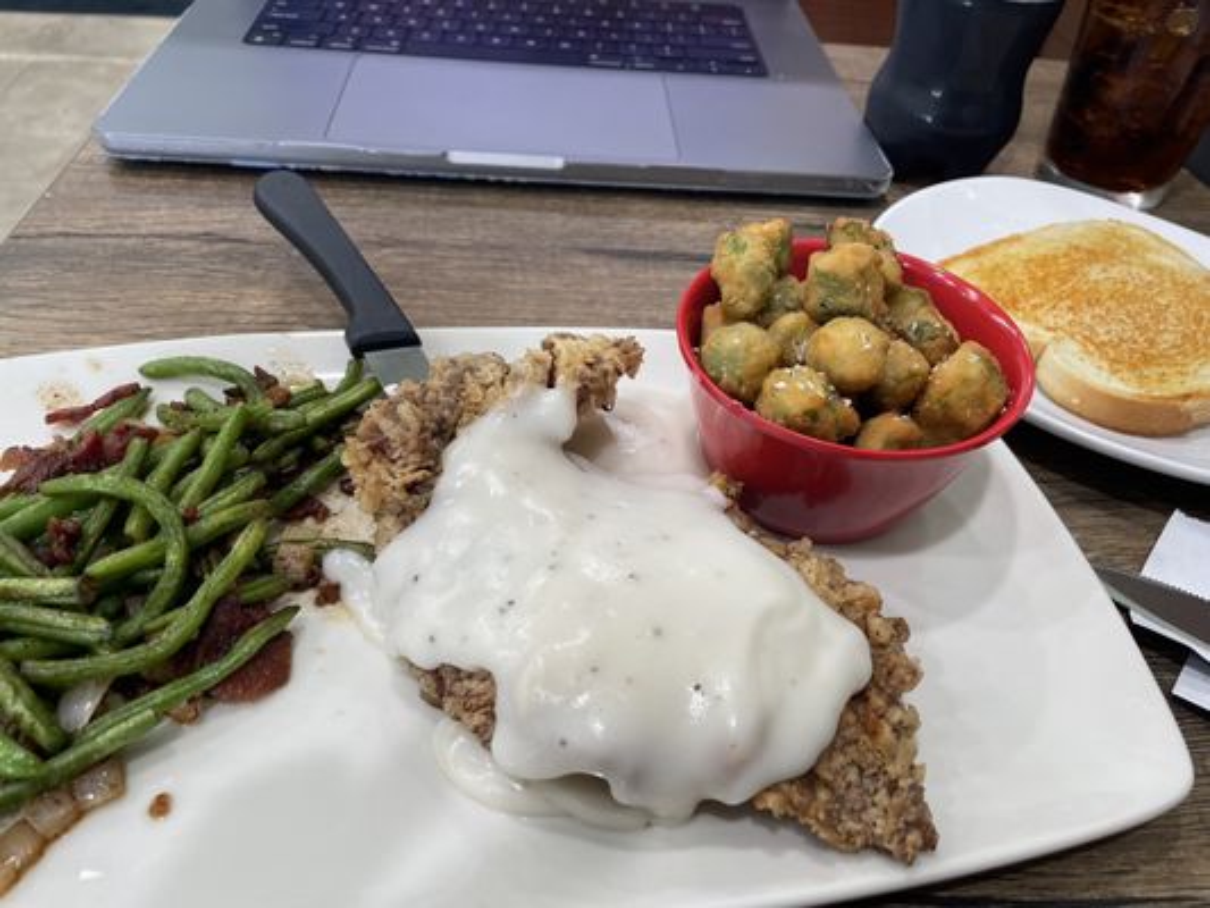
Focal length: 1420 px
(1) Tell me the distance from the camera to the red ceramic bowl. (Unit: millimeters) Number only.
Solution: 397
(2) Tell me the distance from the camera to the fried breading crust at (868, 722). (Unit: millimeters) Number only.
Solution: 352
(3) Tell me the distance from the camera to the spot at (609, 657). (Unit: millimeters) Number only.
Solution: 345
